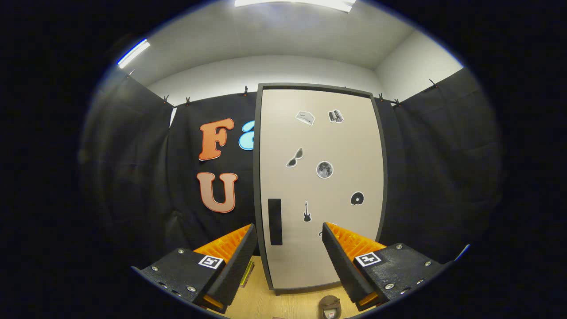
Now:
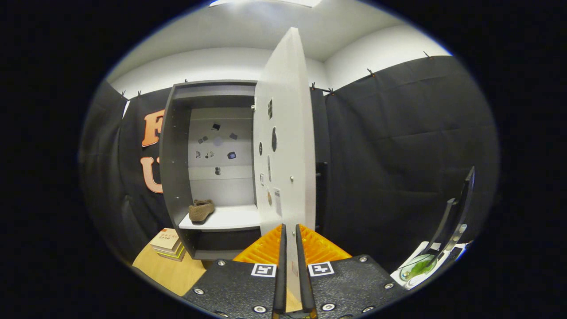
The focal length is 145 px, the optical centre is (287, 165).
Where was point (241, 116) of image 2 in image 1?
hidden
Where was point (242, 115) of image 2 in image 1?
hidden
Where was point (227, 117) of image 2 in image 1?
hidden
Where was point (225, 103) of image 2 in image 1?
hidden
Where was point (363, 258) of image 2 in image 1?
on the gripper
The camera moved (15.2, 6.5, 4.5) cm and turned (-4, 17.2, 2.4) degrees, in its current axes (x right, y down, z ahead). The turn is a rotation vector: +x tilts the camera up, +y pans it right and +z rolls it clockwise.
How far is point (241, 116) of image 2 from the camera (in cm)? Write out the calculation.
Match in image 1: hidden, so can't triangulate
Depth by eye ≈ 75.6 cm
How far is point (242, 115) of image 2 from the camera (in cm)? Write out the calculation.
Match in image 1: hidden, so can't triangulate
Depth by eye ≈ 75.8 cm
